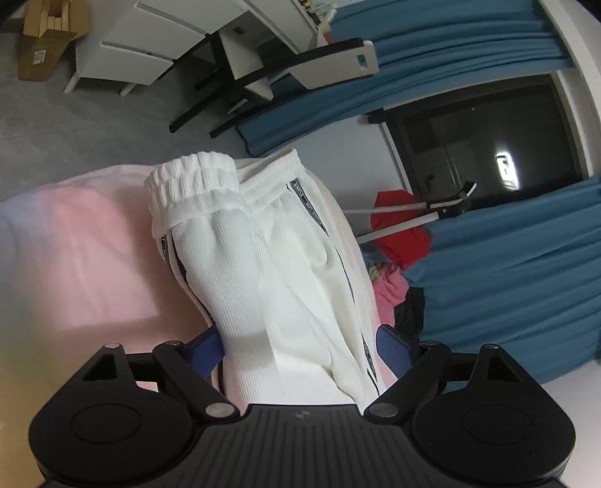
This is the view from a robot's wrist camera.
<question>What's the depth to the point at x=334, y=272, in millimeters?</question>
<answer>Approx. 456 millimeters</answer>
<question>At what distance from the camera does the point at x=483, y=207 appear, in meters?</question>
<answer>Approx. 1.585 meters</answer>
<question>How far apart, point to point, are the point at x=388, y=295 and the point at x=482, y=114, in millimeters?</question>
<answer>Approx. 1395 millimeters</answer>
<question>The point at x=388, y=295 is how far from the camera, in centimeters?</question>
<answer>Approx. 153.5 centimeters</answer>
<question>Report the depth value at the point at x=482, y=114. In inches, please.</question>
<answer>Approx. 56.2 inches</answer>
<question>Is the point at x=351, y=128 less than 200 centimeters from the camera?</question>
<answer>Yes</answer>
